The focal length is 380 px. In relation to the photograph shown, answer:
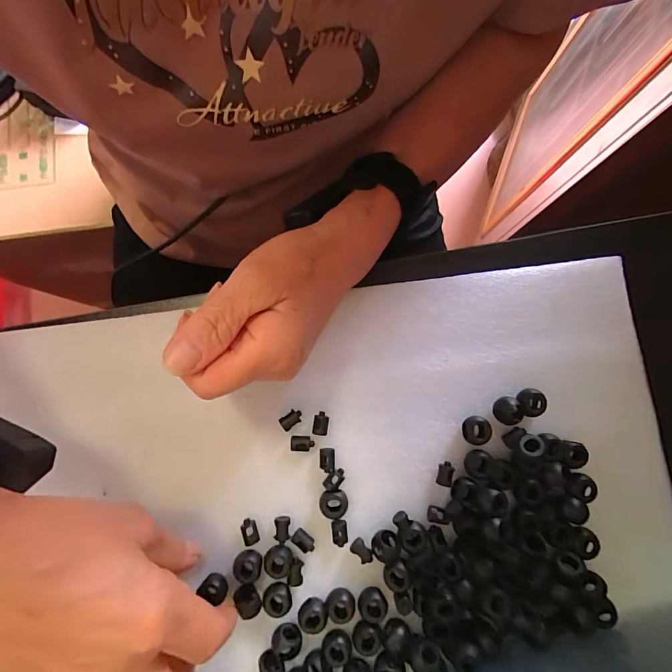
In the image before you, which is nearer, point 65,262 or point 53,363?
point 53,363

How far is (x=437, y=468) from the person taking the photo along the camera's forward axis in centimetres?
24.0

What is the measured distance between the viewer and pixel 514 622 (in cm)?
21.9

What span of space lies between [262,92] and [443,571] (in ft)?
0.991

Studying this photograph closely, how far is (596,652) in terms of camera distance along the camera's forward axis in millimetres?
212

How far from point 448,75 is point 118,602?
33.1 cm

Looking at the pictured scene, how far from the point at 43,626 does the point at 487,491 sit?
0.711ft

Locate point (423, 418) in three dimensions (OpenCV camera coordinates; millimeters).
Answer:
(57, 54, 248)

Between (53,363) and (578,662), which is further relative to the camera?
(53,363)

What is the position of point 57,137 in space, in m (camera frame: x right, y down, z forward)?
(-0.404, -0.288, 0.554)

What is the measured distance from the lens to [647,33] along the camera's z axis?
470mm

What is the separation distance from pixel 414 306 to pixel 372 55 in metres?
0.148

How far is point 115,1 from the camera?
17.2cm

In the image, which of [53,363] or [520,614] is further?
[53,363]

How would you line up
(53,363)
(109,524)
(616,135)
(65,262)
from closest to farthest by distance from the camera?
(109,524) < (53,363) < (616,135) < (65,262)

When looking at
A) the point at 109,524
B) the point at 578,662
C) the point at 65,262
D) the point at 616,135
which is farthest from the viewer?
the point at 65,262

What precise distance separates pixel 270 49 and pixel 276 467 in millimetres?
239

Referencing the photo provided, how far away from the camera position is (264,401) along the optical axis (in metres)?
0.247

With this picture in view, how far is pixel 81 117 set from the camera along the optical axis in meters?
0.226

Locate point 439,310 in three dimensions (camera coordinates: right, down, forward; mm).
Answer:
(70, -17, 259)

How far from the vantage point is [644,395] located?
9.66 inches

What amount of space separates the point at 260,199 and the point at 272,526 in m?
0.259

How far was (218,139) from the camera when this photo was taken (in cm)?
24.7
